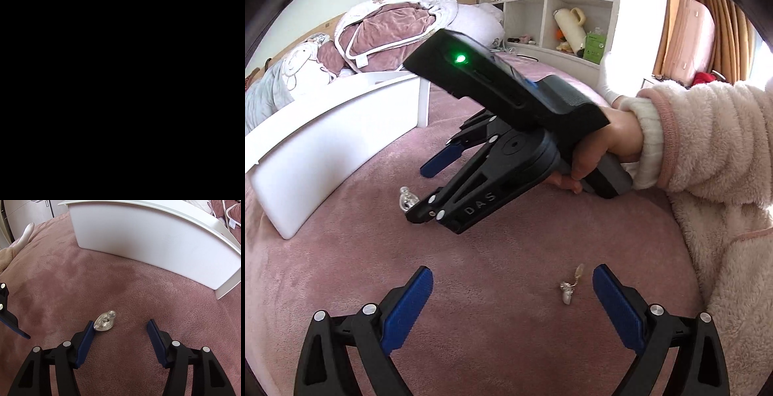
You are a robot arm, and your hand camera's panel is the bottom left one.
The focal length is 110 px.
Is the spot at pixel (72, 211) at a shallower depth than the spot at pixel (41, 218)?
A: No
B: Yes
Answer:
B
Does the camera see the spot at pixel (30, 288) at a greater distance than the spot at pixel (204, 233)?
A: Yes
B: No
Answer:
A
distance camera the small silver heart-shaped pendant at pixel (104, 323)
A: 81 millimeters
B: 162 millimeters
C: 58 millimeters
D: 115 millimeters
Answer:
D
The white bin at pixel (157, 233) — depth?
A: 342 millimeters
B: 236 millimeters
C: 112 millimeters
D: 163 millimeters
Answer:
C
